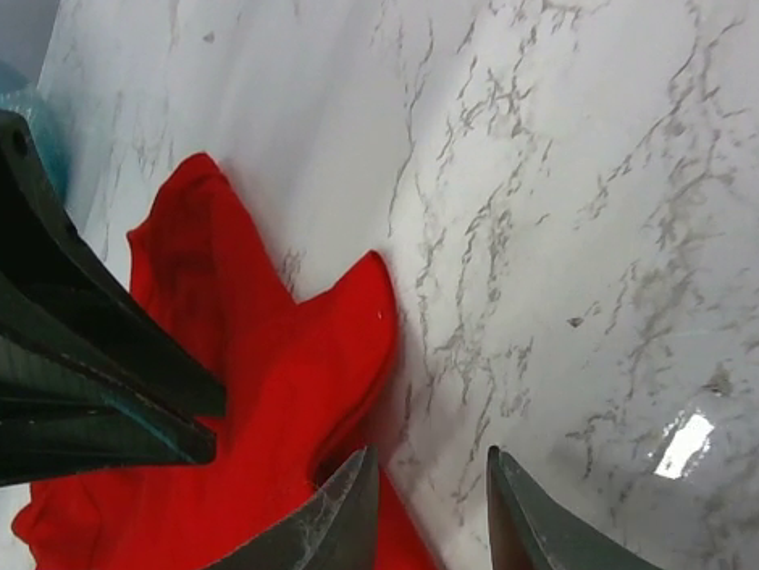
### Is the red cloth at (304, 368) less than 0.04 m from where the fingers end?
nope

